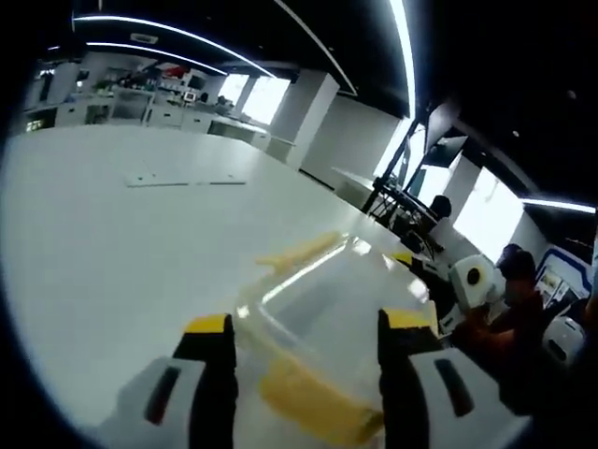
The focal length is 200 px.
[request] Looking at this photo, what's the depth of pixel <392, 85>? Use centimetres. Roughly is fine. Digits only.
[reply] 295
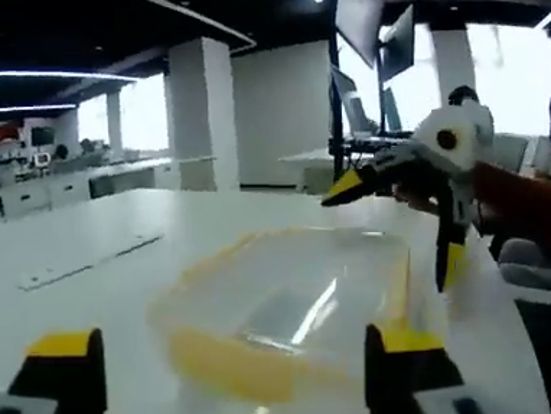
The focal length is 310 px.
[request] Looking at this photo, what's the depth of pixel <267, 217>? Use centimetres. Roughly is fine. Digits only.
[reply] 67
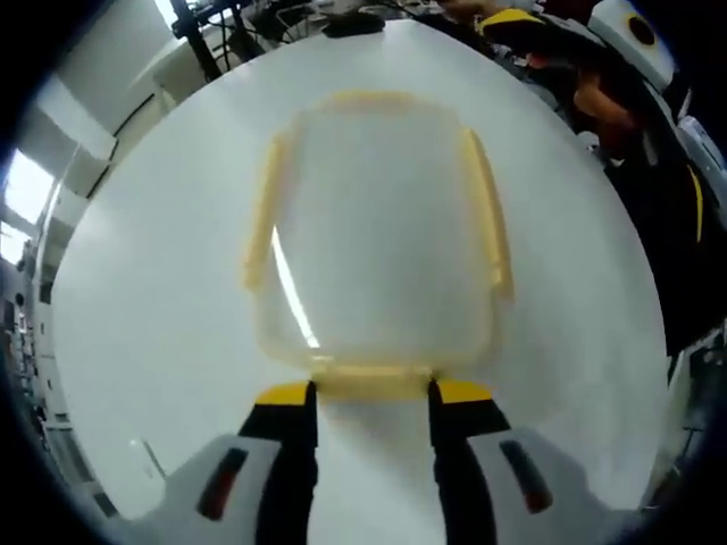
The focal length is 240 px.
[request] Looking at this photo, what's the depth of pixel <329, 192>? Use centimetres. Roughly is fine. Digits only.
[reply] 15
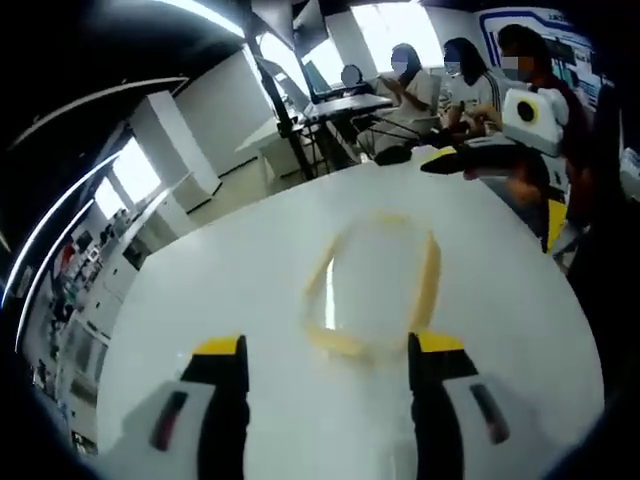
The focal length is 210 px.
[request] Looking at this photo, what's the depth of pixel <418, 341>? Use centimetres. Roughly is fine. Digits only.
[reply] 9
